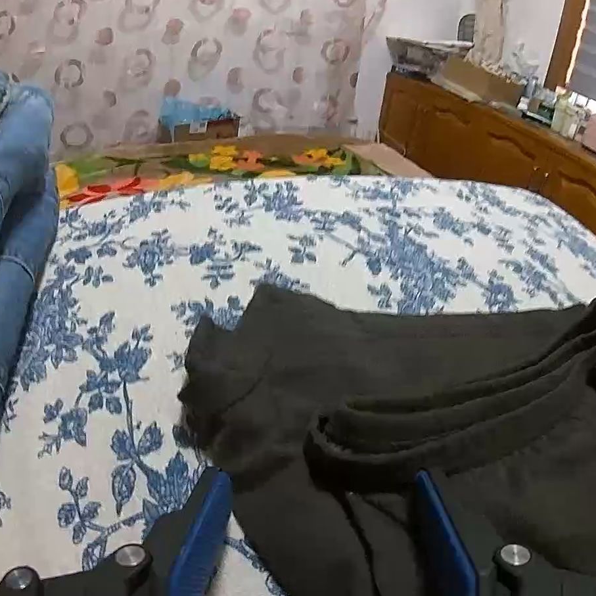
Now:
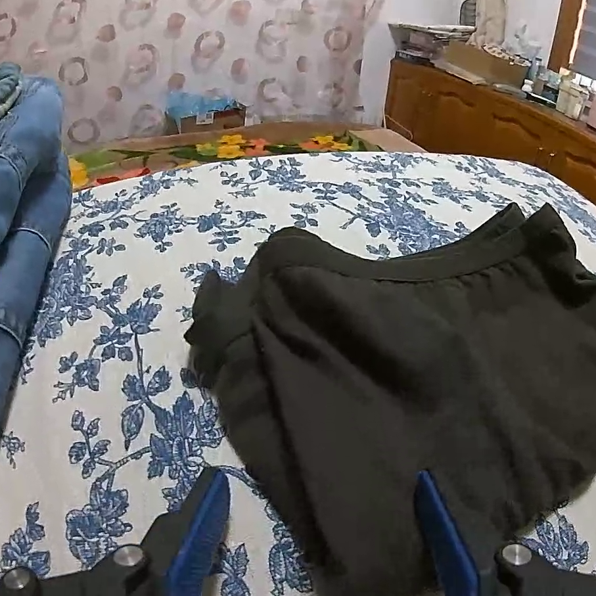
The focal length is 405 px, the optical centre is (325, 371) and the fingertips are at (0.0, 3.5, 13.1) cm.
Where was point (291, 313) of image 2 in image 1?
[293, 373]
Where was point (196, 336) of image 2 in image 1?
[189, 395]
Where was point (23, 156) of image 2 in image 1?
[6, 178]
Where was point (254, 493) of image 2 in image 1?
[254, 566]
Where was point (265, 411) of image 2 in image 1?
[264, 480]
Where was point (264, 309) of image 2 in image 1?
[263, 368]
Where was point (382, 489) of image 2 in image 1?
[385, 554]
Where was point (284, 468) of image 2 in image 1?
[285, 542]
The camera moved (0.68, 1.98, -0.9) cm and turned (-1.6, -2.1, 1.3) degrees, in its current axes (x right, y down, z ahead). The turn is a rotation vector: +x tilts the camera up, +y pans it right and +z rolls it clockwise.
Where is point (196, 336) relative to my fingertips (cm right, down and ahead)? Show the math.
Same point in image 1: (189, 395)
Lens distortion: small
Corrected for the turn = (189, 395) rotated by (1.6, 2.1, -1.3) degrees = (206, 386)
Parallax in y = 386 - 336 = 50 px
Pixels from centre = 386 - 371 = 15 px
Depth = (focal length * move down - pixels from centre * move ahead) / parallax = (405 * 1.98 - 15 * (-0.9)) / 50 = (801.9 - (-13.5)) / 50 = 815.4 / 50 = 16.3 cm
Right of the camera ≈ -5.4 cm
Down from the camera ≈ -1.5 cm
From the fingertips = (right, down, depth) - fingertips = (-5.4, -1.5, 16.3) - (0.0, 3.5, 13.1) = (-5.4, -5.0, 3.2) cm
Between the fingers? no
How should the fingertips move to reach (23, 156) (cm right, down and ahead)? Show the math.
Same point in image 1: (6, 178)
Lens distortion: too large to triangulate
Depth by eye ≈ 15.2 cm
Right of the camera ≈ -16.6 cm
Down from the camera ≈ -11.8 cm
From the fingertips = (right, down, depth) - fingertips = (-16.6, -11.8, 15.2) - (0.0, 3.5, 13.1) = (-16.6, -15.3, 2.1) cm
Between the fingers? no
